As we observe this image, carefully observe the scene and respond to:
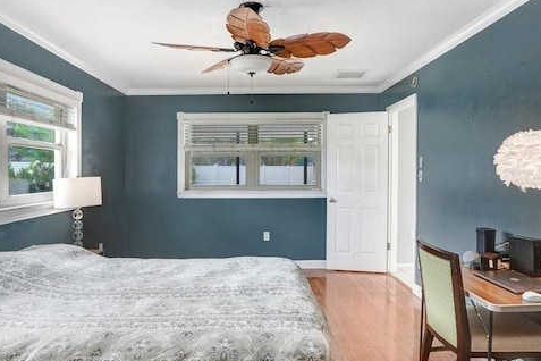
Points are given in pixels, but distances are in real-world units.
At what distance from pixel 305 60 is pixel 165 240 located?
10.00 ft

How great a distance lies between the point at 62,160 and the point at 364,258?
12.1 feet

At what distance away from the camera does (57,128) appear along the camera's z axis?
10.8 feet

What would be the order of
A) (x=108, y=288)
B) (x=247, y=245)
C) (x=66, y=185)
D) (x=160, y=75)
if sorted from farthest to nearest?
(x=247, y=245)
(x=160, y=75)
(x=66, y=185)
(x=108, y=288)

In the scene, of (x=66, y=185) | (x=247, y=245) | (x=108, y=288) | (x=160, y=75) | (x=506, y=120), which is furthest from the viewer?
(x=247, y=245)

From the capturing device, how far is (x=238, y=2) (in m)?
2.44

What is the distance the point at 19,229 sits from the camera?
2.86 metres

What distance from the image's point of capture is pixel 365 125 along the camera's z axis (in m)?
4.82

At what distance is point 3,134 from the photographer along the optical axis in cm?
275

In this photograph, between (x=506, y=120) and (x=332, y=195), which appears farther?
(x=332, y=195)

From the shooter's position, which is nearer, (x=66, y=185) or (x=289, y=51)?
(x=289, y=51)

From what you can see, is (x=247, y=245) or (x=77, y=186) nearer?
(x=77, y=186)

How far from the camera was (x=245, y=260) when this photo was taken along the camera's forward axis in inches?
105

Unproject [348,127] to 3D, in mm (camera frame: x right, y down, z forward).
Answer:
(1026, -696, 4855)

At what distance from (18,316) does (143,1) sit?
77.8 inches

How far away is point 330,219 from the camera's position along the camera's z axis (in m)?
4.94

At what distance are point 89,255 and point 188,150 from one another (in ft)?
8.20

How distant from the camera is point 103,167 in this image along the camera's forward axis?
14.2ft

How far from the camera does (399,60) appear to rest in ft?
12.5

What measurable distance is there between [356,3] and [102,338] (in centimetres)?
242

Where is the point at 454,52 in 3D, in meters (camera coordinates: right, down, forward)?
(1.60, -1.11, 3.20)

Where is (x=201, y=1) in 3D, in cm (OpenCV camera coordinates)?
(-46, -119, 242)

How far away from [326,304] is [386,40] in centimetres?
256
